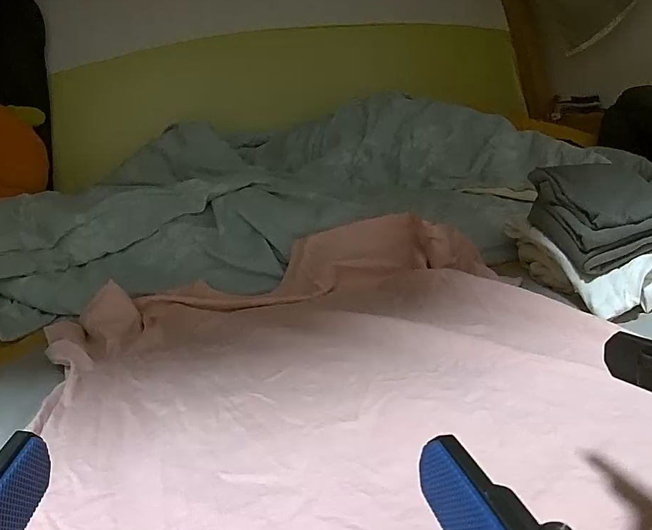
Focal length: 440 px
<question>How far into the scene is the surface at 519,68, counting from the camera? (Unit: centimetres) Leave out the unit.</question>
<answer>128.8</answer>
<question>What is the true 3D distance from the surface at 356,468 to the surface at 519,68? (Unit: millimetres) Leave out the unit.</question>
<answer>1482</answer>
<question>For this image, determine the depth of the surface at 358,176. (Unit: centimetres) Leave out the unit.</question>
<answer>84.8</answer>
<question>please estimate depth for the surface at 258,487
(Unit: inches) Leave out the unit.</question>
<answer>7.6</answer>
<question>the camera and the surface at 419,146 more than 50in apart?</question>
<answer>nope</answer>
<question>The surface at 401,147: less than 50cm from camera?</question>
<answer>nope</answer>
